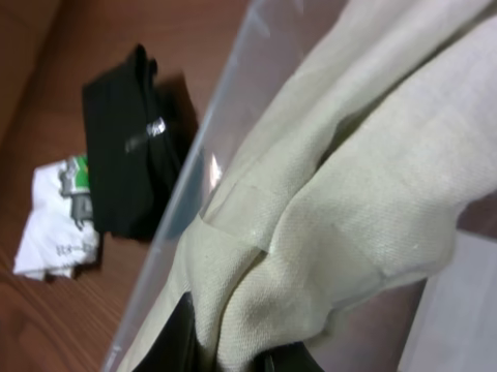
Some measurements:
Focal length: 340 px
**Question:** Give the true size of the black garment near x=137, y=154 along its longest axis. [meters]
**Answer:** 0.252 meters

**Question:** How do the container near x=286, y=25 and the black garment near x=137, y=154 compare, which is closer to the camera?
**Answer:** the container

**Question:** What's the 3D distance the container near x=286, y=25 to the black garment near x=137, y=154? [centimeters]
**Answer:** 24.1 centimeters

